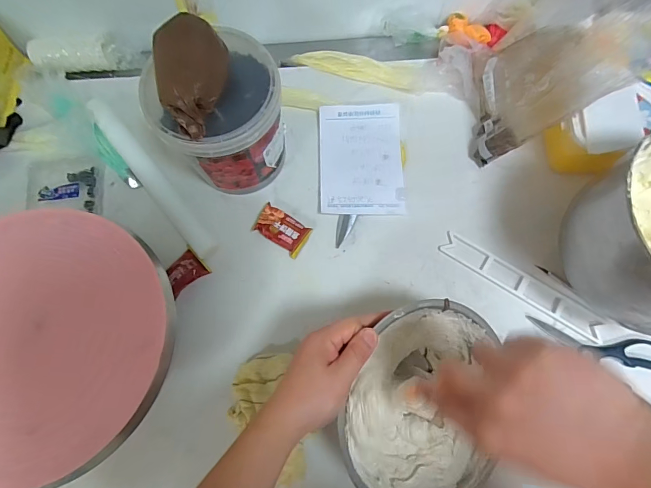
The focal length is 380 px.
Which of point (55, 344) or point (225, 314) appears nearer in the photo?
point (55, 344)

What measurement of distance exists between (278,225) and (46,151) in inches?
17.51

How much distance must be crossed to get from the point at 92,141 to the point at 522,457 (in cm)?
67.4

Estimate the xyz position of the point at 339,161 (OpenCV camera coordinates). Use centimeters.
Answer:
(2.2, -13.1, 60.3)

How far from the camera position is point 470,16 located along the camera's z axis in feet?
2.20

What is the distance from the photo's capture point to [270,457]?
1.082 feet

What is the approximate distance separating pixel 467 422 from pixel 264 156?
1.306 feet

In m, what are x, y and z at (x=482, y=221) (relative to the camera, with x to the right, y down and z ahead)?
(0.239, -0.034, 0.578)

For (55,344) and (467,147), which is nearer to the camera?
(55,344)

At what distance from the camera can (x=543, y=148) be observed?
0.60 meters

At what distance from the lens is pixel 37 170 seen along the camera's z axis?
23.49 inches

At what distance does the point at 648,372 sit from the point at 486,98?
1.461 feet

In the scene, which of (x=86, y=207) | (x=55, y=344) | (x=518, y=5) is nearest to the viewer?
(x=55, y=344)

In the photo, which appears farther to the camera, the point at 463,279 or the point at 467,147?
the point at 467,147

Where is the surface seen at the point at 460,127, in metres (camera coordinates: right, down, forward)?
(0.222, -0.191, 0.623)

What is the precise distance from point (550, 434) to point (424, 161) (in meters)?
0.46

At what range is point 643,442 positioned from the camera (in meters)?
0.21

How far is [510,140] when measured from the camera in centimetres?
54.7

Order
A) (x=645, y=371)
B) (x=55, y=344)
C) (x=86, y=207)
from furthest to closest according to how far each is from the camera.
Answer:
1. (x=86, y=207)
2. (x=645, y=371)
3. (x=55, y=344)

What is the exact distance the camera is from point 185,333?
0.52 meters

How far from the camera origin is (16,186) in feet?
2.07

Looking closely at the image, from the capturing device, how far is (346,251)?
576 millimetres

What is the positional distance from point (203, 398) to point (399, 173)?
1.409 feet
